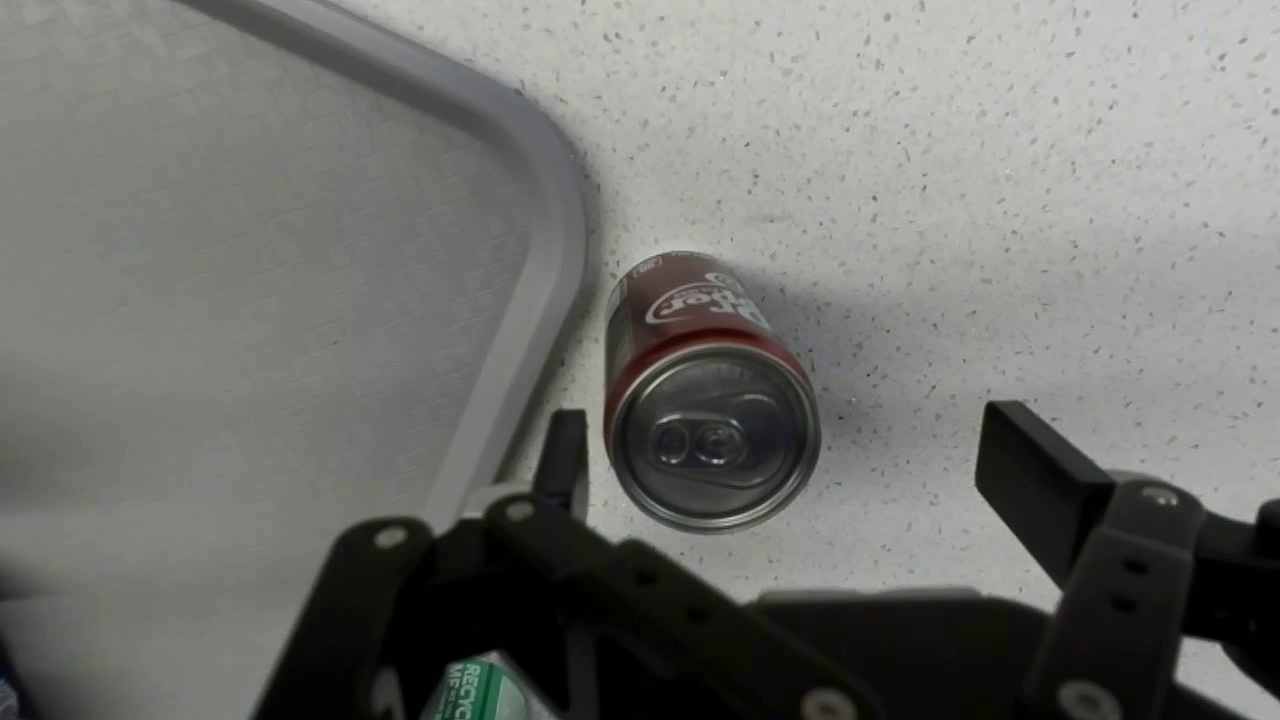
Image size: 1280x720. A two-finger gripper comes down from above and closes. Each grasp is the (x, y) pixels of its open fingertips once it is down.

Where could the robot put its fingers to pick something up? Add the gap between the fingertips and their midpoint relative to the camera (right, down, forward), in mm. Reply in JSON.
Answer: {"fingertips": [[574, 436], [825, 349]], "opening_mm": 77, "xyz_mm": [15, 12, 213]}

